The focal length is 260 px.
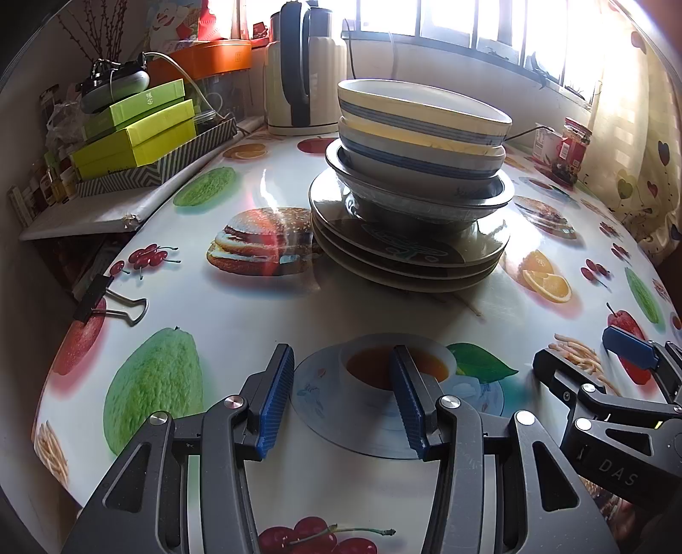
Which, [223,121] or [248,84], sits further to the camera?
[248,84]

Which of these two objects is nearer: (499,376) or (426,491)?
(426,491)

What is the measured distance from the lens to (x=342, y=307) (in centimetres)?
15.1

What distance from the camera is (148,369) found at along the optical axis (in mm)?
119

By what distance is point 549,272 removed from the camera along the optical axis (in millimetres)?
172

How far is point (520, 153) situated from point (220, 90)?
682mm

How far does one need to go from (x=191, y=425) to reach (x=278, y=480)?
50 millimetres

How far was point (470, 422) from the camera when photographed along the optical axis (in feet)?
0.208

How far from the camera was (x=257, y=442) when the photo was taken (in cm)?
6.4

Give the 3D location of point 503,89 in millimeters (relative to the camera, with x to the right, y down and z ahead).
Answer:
(411, -491, 414)

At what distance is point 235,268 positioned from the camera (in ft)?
0.568

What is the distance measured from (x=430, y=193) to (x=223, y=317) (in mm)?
137

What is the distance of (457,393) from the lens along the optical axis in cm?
11.4

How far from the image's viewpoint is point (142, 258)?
183 mm

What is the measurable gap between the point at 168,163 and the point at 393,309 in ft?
1.181

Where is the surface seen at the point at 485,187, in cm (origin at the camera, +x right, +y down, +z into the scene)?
(8.5, -5.7, 12.7)

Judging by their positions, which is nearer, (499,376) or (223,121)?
(499,376)

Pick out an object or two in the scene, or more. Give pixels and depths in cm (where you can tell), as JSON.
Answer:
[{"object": "dark-rimmed bowl", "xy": [418, 200], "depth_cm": 12.0}, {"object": "kettle", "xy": [302, 72], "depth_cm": 26.2}, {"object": "binder clip", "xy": [111, 307]}]
